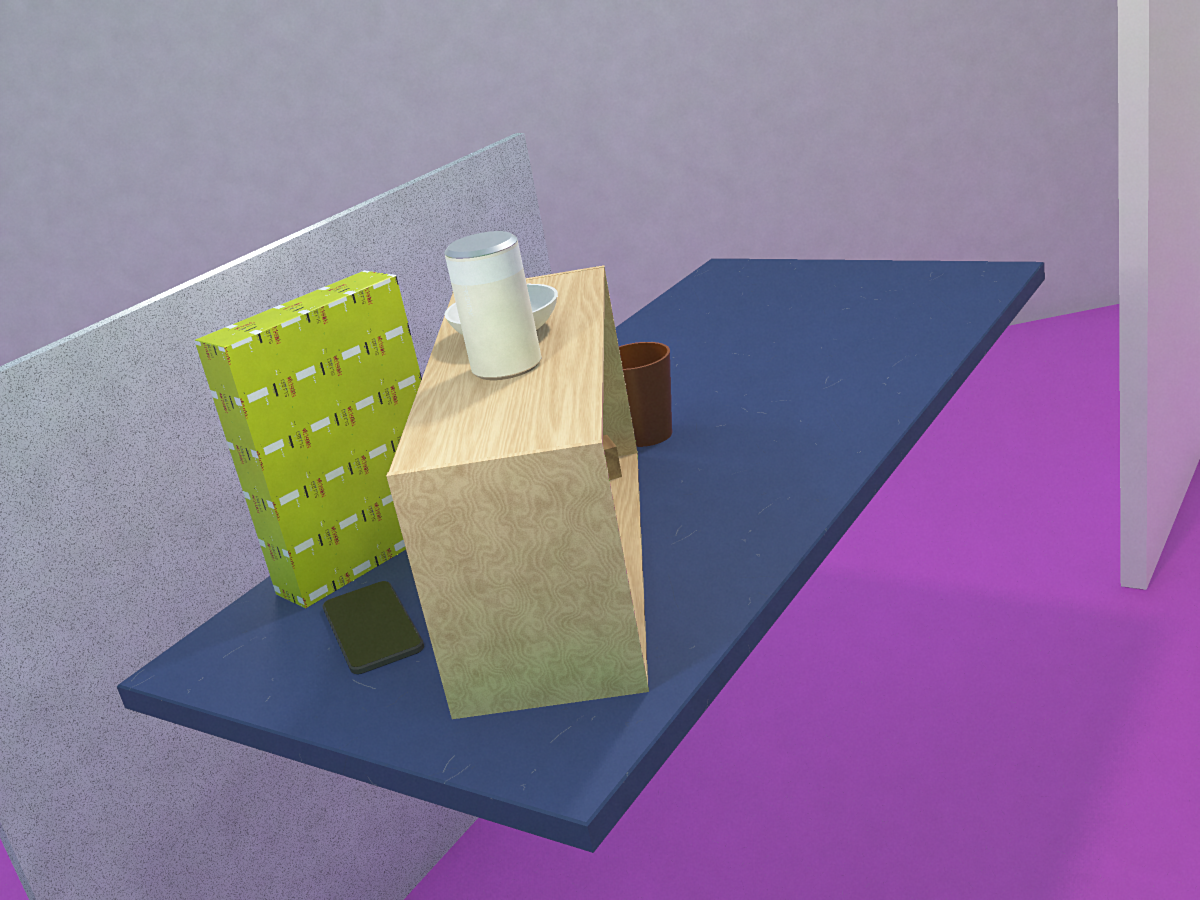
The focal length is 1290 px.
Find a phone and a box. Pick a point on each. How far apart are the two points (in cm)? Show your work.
Phone: at (372, 627), depth ≈ 126.7 cm
Box: at (318, 427), depth ≈ 131.1 cm
Difference in the image plane ≈ 20.7 cm
Depth difference = 131.1 - 126.7 = 4.4 cm
Straight-line distance = √(difference in the image plane² + depth difference²) = √(20.7² + 4.4²) = 21.2 cm
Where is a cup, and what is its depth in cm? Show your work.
Pixel: (648, 390)
Edge pixels: (643, 342), (659, 442)
Size in the image = √((659 - 643)² + (442 - 342)²) = 101 px
Real size ≈ 12.6 cm
Depth = focal length × real size / size in the image = 1290 × 12.6 / 101 = 160.9 cm
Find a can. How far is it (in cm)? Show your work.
Pixel: (493, 305)
Edge pixels: (478, 233), (508, 378)
Size in the image = √((508 - 478)² + (378 - 233)²) = 148 px
Real size ≈ 13.2 cm
Depth = focal length × real size / size in the image = 1290 × 13.2 / 148 = 115.1 cm
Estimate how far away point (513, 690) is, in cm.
110.6
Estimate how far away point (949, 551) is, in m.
2.925
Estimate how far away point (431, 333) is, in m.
2.145
